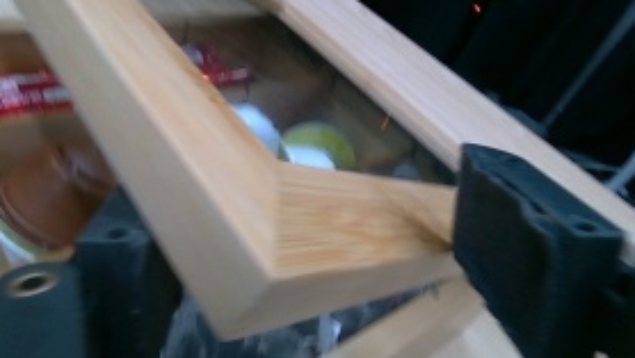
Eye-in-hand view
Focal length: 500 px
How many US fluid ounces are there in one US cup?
There are 8 US fluid ounces in one US cup.
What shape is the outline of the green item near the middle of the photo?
Round
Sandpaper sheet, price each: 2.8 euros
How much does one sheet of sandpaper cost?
One sheet of sandpaper costs 2.8 euros.
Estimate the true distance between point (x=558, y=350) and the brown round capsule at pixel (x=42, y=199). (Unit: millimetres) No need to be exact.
168 mm.
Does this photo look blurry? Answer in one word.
Yes
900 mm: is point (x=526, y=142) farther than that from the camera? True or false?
False.
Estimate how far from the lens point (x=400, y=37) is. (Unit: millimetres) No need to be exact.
613 mm.
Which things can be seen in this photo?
Wooden frame or drawer, dark gripper fingers, brown cup-shaped item, red packaging, green and white items
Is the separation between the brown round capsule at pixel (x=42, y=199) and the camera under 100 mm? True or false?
False.
